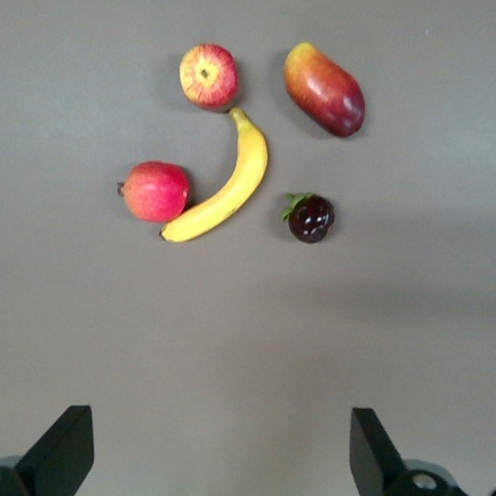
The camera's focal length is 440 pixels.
Query: Width of the small red apple at (208,72) please.
Result: It's about 66 mm across.
Query: How far away from the viewer does the small red apple at (208,72) sit?
Result: Approximately 494 mm.
